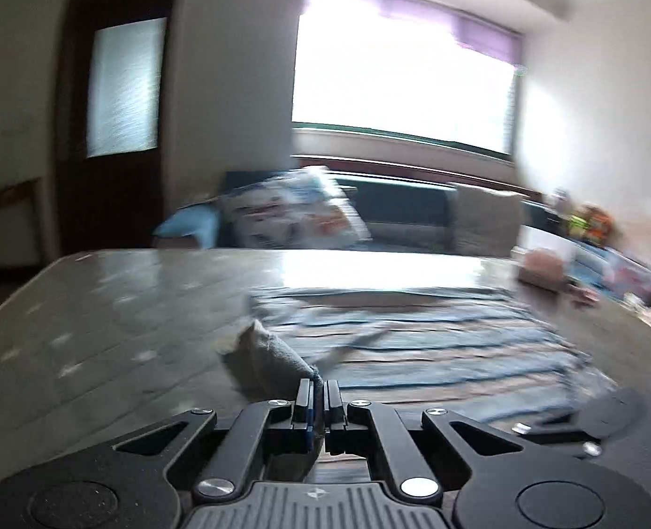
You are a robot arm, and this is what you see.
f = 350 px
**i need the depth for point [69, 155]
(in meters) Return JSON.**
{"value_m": 1.912}

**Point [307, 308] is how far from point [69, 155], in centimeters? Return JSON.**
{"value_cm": 246.0}

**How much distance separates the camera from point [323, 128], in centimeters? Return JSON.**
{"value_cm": 261.6}

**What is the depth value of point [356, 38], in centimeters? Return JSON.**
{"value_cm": 251.2}

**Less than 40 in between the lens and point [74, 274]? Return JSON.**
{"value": true}

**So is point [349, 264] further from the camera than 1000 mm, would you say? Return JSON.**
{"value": false}

